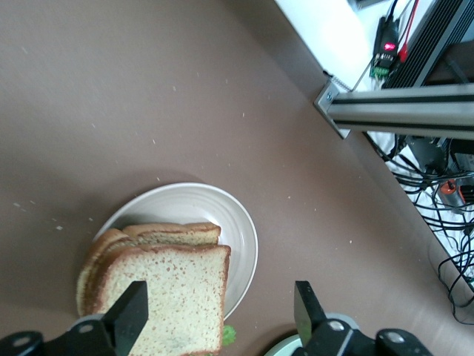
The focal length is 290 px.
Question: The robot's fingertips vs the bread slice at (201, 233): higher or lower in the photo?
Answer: lower

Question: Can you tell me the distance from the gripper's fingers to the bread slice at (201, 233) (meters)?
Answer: ~0.169 meters

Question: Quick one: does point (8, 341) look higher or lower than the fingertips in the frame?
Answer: lower

